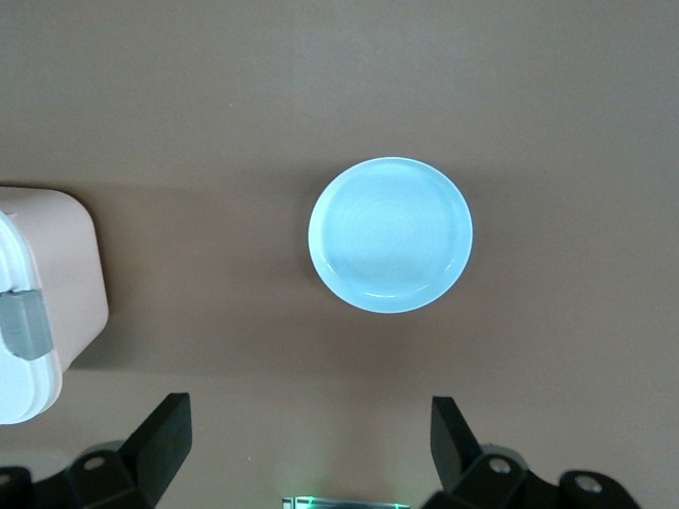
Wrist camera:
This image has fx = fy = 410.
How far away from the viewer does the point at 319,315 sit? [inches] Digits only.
20.5

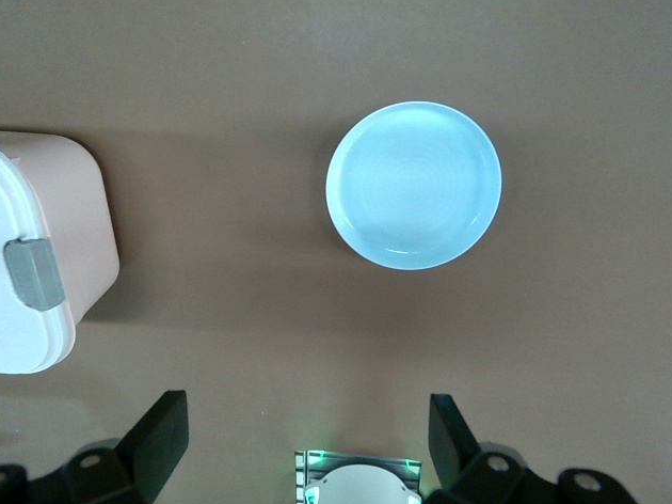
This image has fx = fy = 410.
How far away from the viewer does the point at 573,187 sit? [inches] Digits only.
17.3

